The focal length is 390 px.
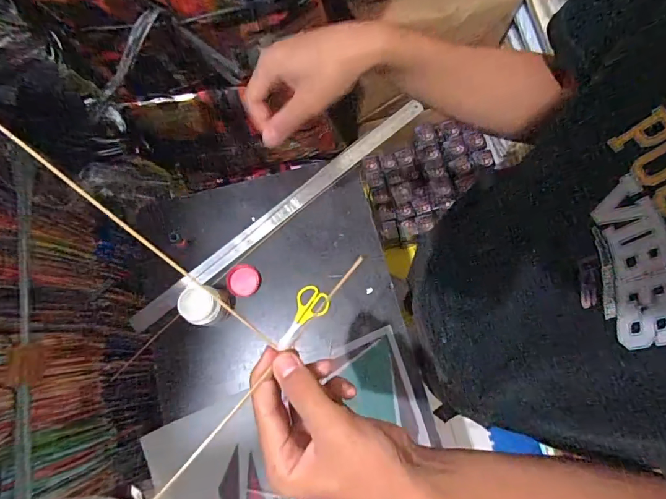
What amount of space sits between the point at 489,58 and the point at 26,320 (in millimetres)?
654

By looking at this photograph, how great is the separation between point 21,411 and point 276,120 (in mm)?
484

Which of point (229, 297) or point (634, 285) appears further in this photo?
point (229, 297)

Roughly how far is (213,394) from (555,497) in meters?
0.496

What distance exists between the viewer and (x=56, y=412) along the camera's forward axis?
0.553 metres

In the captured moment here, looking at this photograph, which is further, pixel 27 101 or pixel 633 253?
pixel 27 101

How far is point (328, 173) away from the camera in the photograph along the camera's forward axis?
69.2cm

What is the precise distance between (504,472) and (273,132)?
0.342 m

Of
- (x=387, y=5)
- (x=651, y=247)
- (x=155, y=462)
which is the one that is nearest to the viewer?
(x=651, y=247)

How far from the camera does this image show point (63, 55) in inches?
26.24

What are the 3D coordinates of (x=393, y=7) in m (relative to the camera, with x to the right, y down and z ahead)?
(0.132, -0.527, 0.834)

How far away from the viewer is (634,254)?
20.6 cm

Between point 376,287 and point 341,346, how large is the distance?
11.0 cm

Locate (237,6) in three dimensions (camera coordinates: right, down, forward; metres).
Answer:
(-0.130, -0.334, 0.533)

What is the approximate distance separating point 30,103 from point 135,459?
2.135 feet

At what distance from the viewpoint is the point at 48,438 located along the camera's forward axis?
0.532m

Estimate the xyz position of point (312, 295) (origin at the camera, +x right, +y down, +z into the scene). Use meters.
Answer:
(-0.033, 0.075, 0.644)

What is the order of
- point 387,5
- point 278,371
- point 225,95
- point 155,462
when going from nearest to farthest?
point 278,371 < point 155,462 < point 225,95 < point 387,5

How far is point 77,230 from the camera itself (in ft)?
2.227

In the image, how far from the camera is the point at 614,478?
11.42 inches

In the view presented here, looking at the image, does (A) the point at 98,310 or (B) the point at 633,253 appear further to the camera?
(A) the point at 98,310

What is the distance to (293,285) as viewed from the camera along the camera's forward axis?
0.654 meters

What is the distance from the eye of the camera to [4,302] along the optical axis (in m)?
0.517
